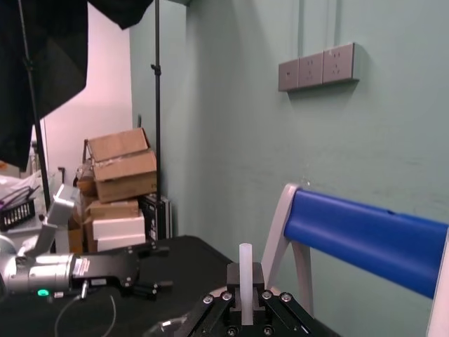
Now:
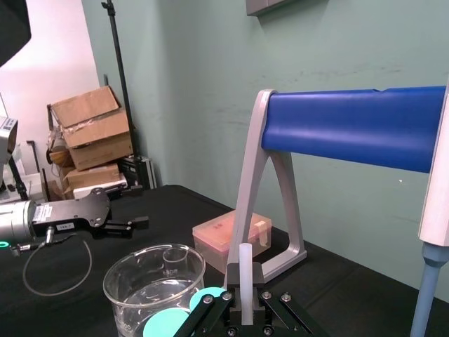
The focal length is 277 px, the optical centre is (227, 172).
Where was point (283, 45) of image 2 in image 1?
[309, 121]
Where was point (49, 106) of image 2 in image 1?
[86, 141]
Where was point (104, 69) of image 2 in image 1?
[139, 110]
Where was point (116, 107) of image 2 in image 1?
[145, 147]
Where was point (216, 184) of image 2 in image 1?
[231, 236]
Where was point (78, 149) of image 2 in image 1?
[104, 183]
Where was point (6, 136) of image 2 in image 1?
[72, 206]
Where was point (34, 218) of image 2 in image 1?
[74, 271]
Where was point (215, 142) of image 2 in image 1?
[235, 195]
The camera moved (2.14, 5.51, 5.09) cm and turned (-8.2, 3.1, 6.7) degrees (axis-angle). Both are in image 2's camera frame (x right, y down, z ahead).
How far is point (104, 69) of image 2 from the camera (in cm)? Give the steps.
Match in image 1: (139, 110)
Lens distortion: small
With the camera's turn undone = (139, 110) rotated by (8.2, -3.1, -6.7) degrees = (109, 78)
Disparity in y = 78 - 69 = 9 px, too small to triangulate
Depth by eye ~ 216.4 cm
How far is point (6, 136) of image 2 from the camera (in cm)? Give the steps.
Match in image 1: (72, 206)
Lens distortion: small
With the camera's turn undone = (72, 206) rotated by (8.2, -3.1, -6.7) degrees = (57, 186)
Disparity in x = 57 - 6 = 51 px
Pixels from centre = 57 - 227 = -170 px
Depth = (focal length * move right - pixels from centre * move ahead) / disparity = (277 * 2.14 - (-170) * 5.09) / 51 = (592.78 - (-865.3)) / 51 = 1458.08 / 51 = 28.6 cm
